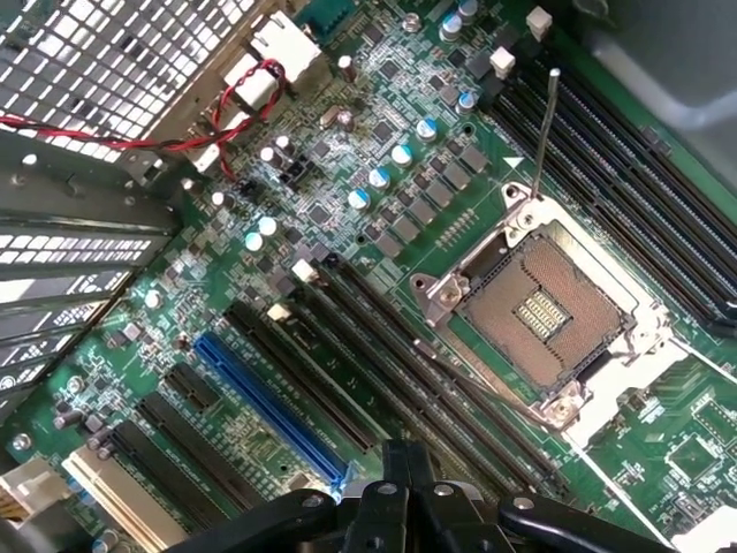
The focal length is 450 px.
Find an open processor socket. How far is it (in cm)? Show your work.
Location: (541, 304)
Edges: (507, 359), (609, 254)
Size in the image = √((609 − 507)² + (359 − 254)²) = 146 px
Actual size ≈ 6.3 cm
Distance = focal length × actual size / size in the image = 450 × 6.3 / 146 = 19.4 cm
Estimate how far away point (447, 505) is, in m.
0.100
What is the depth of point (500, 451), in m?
0.200
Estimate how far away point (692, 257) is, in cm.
18.9
